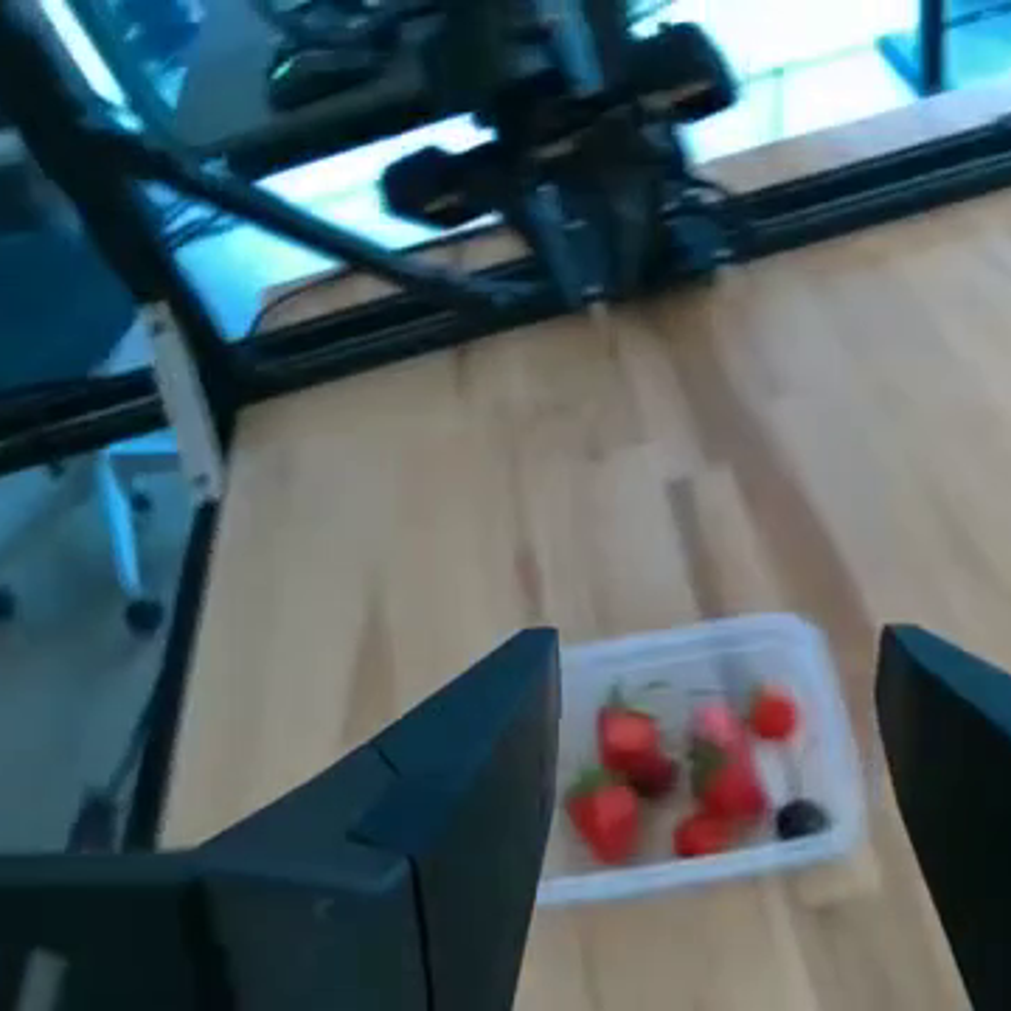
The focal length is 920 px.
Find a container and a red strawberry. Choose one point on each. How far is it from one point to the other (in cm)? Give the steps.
Container: pixel (697, 661), depth ≈ 47.4 cm
Red strawberry: pixel (703, 832), depth ≈ 43.4 cm
Gap in the image plane ≈ 7.5 cm
Depth gap = 47.4 − 43.4 = 4.0 cm
Total distance = √(gap in the image plane² + depth gap²) = √(7.5² + 4.0²) = 8.5 cm
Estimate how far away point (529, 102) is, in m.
0.441
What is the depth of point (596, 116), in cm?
45.0
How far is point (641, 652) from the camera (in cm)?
46.3
